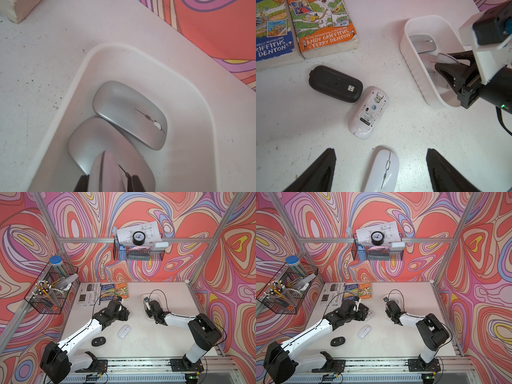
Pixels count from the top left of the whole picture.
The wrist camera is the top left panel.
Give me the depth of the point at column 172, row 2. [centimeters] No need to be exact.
36 centimeters

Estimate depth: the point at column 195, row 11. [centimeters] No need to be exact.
36 centimeters

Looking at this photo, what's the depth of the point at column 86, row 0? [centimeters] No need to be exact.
26 centimeters

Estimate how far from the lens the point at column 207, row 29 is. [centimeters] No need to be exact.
38 centimeters

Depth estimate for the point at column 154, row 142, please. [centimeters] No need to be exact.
19 centimeters

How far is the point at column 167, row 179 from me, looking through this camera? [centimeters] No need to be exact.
19 centimeters

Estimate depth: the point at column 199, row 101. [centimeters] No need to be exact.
20 centimeters

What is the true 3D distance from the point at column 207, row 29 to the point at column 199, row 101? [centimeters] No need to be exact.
26 centimeters

